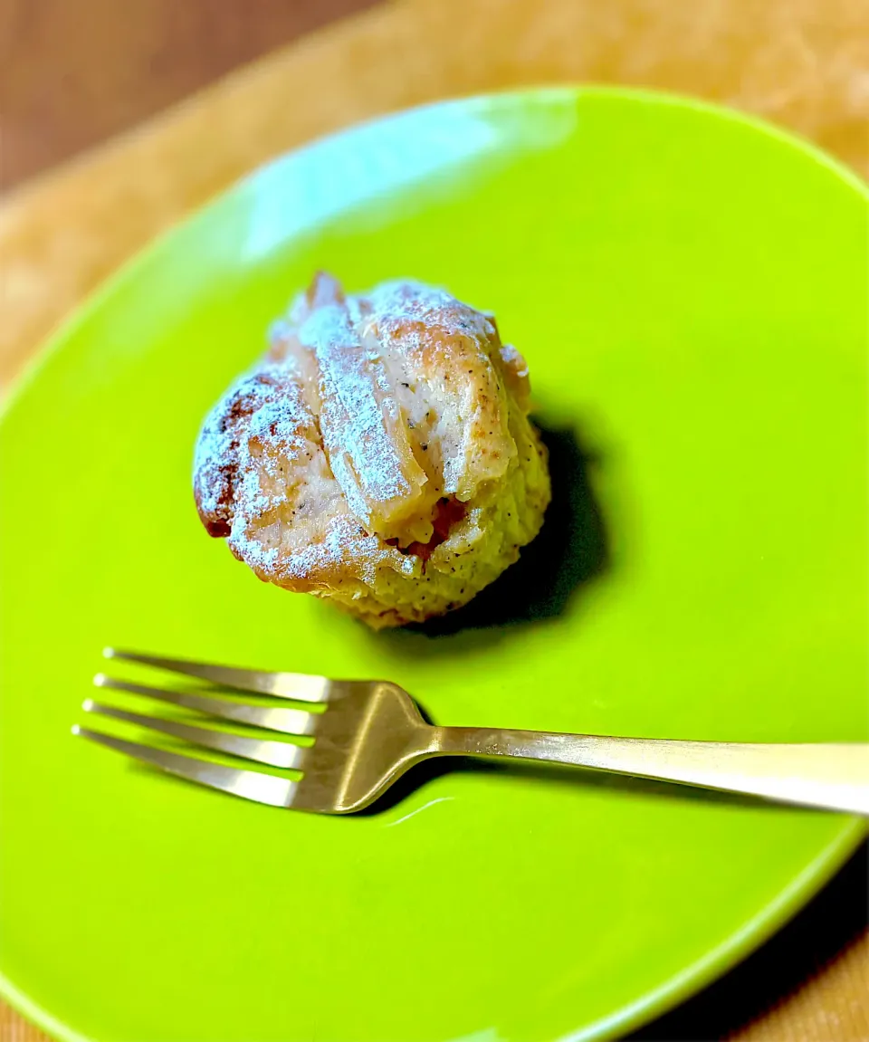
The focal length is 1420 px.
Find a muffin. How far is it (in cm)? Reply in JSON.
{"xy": [375, 453], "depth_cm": 25.1}
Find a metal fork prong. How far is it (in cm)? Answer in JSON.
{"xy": [205, 770], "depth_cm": 27.3}
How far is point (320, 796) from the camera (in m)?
0.260
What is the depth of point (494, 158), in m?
0.318
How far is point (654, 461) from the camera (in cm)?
27.2
